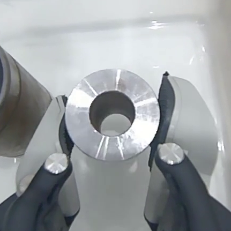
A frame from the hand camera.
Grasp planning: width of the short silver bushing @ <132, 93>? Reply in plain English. It measures about 1.6in.
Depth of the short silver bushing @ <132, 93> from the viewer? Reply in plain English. Close to 4.3in.
